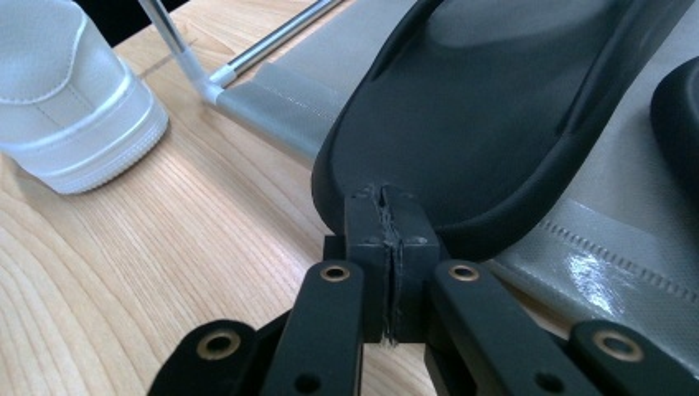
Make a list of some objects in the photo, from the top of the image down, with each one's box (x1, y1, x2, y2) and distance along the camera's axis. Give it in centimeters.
1. white sneaker: [0, 0, 168, 193]; 17.7 cm
2. black slipper: [313, 0, 692, 259]; 13.1 cm
3. black slipper: [651, 58, 699, 208]; 13.2 cm

